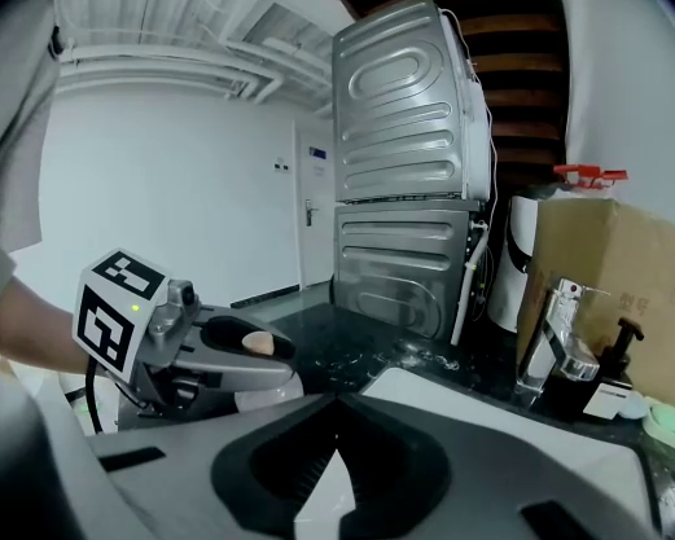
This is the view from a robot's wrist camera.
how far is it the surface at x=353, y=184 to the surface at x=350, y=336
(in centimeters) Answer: Looks like 56.2 cm.
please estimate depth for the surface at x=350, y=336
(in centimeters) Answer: Estimated at 37.0 cm.
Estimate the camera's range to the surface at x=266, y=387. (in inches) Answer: 5.8 in, roughly.
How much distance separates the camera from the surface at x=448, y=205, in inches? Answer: It's 20.0 in away.
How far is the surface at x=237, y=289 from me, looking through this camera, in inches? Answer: Approximately 75.3 in.
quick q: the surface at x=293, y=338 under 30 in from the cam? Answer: Yes
